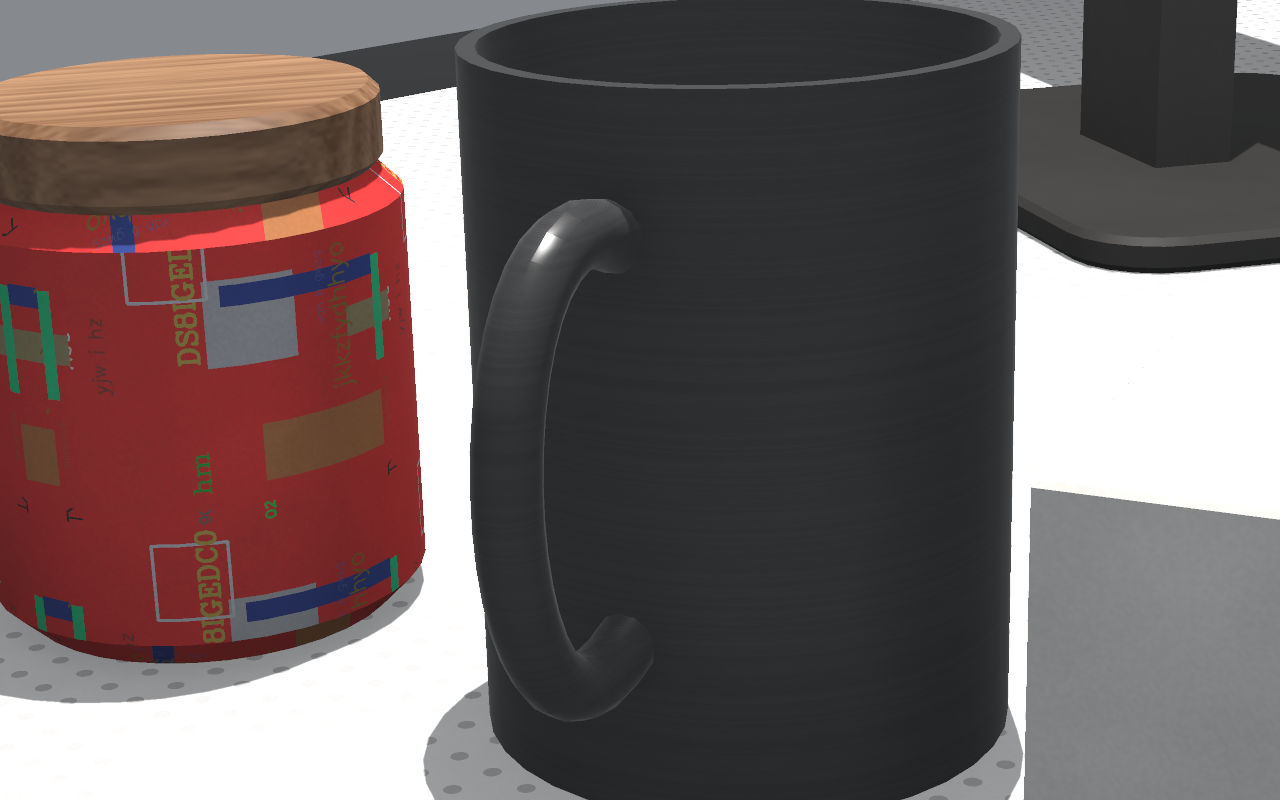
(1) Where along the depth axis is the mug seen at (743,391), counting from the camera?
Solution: 0.342 m
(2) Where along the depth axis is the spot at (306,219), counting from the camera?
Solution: 0.407 m
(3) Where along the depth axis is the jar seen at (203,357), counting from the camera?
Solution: 0.403 m
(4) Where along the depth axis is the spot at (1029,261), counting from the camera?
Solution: 0.672 m
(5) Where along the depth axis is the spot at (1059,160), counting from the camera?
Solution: 0.749 m
